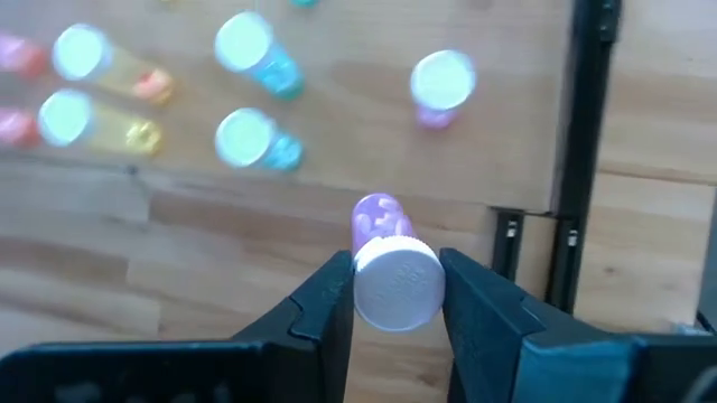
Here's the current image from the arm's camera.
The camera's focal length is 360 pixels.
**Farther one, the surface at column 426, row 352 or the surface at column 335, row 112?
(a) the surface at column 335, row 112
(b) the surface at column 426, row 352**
(b) the surface at column 426, row 352

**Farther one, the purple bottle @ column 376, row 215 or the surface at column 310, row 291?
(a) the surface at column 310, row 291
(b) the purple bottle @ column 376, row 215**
(b) the purple bottle @ column 376, row 215

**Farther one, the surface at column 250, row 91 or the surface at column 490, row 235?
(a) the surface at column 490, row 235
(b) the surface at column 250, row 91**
(a) the surface at column 490, row 235

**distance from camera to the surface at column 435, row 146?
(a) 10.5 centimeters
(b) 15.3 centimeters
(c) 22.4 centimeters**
(c) 22.4 centimeters

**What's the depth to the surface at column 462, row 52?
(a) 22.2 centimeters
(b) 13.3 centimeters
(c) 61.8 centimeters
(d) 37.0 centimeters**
(a) 22.2 centimeters

